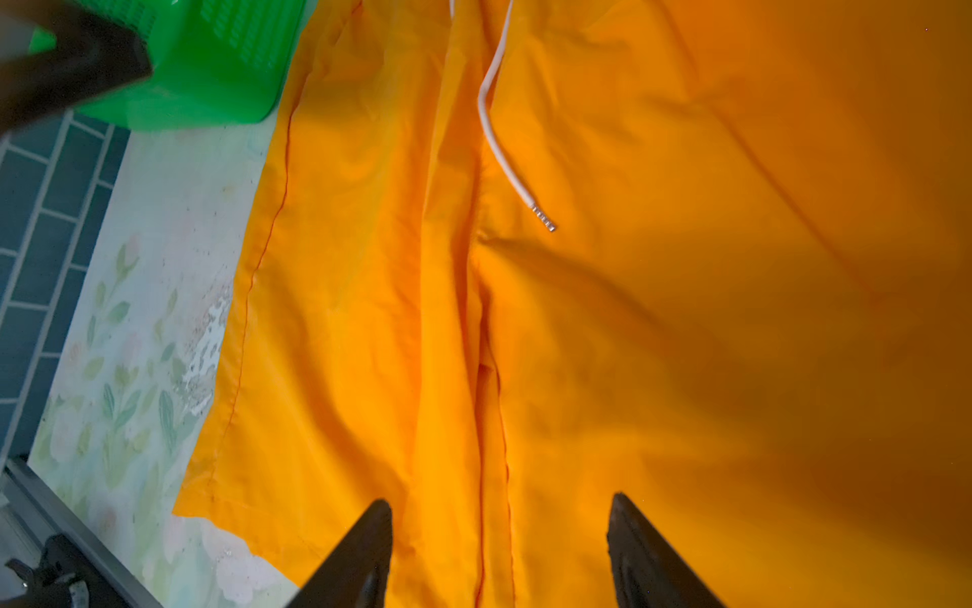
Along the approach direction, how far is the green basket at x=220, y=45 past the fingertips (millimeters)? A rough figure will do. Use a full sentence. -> The green basket at x=220, y=45 lies ahead of the gripper tips, along the gripper axis, by 306 mm.
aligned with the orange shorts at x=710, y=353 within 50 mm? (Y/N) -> N
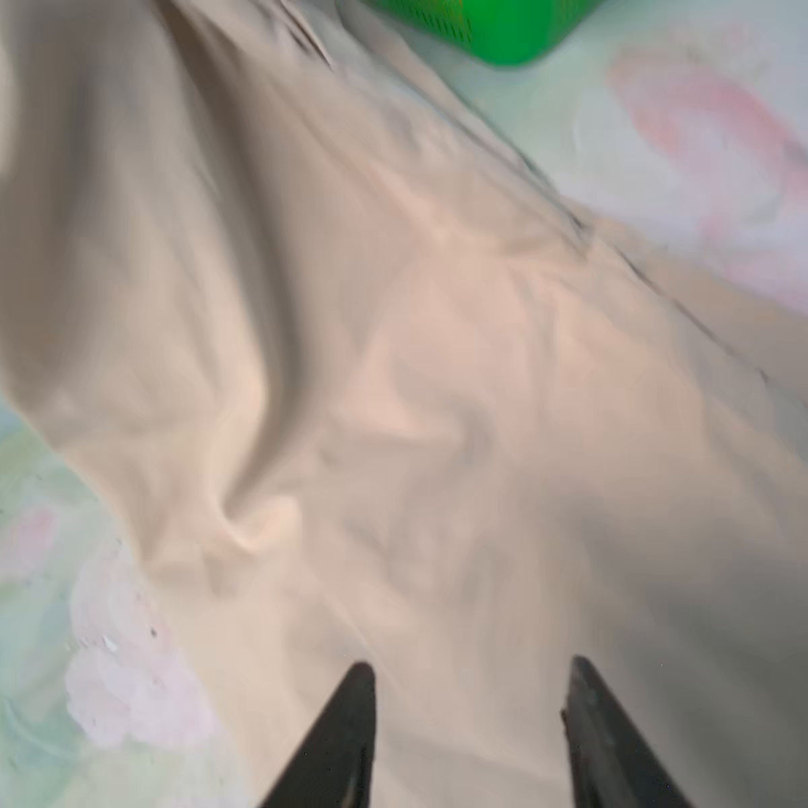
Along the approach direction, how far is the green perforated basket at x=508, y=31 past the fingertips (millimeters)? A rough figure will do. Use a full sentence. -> The green perforated basket at x=508, y=31 lies ahead of the gripper tips, along the gripper axis, by 318 mm.
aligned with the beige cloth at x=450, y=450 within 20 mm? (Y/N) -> N
